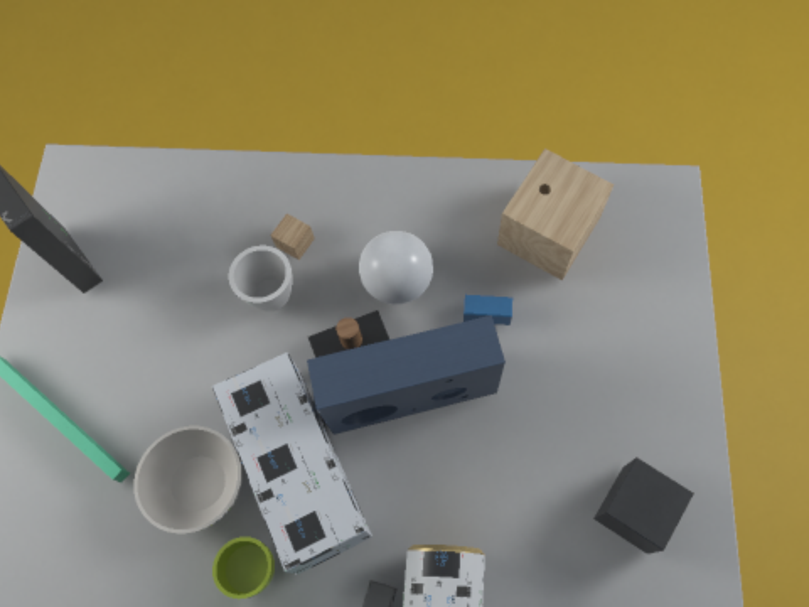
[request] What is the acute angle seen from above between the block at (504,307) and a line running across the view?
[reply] About 5°
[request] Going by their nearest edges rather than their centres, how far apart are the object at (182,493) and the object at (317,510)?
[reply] About 6 millimetres
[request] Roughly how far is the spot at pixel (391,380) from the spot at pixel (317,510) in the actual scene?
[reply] About 123 millimetres
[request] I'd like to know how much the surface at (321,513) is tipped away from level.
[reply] About 0°
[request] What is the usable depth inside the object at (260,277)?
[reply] About 48 millimetres
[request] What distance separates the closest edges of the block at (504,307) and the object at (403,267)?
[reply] About 36 millimetres
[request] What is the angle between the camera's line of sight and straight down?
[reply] About 21°
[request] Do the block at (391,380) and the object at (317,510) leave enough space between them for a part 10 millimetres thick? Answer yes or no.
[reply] No
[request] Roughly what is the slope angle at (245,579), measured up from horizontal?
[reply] About 0°
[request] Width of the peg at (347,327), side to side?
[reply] About 20 millimetres
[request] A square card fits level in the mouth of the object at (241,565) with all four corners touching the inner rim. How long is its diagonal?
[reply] About 43 millimetres
